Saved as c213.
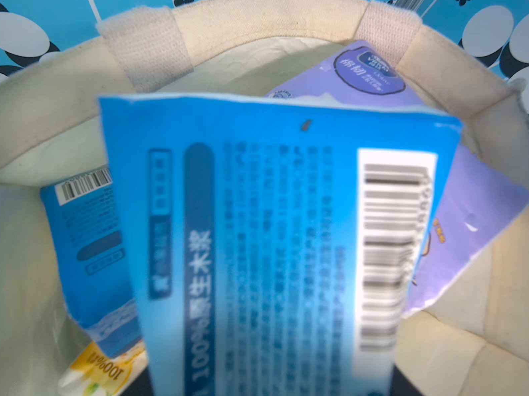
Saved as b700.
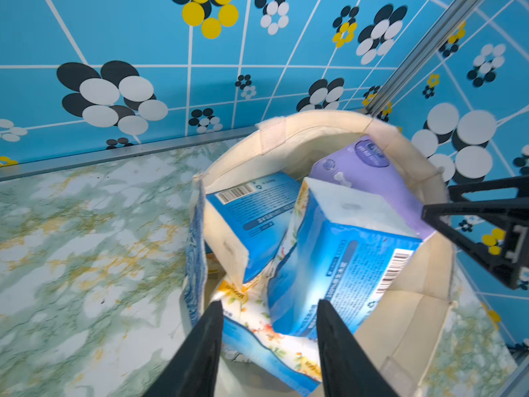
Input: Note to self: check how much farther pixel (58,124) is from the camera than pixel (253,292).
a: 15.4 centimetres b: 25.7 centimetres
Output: a
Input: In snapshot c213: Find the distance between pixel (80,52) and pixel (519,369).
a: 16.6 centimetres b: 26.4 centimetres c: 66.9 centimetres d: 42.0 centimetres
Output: b
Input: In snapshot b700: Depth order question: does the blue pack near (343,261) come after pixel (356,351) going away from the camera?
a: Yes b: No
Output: a
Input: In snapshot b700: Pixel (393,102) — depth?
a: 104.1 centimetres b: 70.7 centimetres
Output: b
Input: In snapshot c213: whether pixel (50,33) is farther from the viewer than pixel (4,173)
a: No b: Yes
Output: b
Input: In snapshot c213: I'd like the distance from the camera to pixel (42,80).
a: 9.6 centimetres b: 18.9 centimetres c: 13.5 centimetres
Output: a
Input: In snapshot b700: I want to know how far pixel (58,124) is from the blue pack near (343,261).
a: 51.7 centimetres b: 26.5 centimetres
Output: a
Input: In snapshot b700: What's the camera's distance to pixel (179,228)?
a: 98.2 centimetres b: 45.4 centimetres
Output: b
